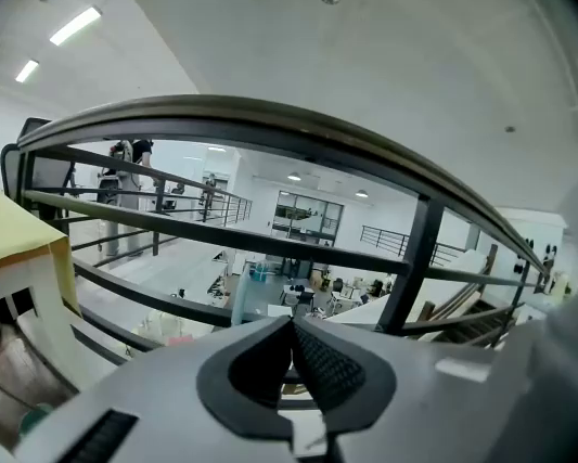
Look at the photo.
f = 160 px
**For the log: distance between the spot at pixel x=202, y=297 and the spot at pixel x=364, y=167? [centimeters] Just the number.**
377.9

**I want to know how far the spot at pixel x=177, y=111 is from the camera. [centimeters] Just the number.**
21.7

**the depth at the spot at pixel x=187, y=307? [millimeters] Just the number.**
290

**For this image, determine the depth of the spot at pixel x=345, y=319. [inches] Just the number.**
78.1

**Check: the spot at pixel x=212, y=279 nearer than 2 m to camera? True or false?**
False

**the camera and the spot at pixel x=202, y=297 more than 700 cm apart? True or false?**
False

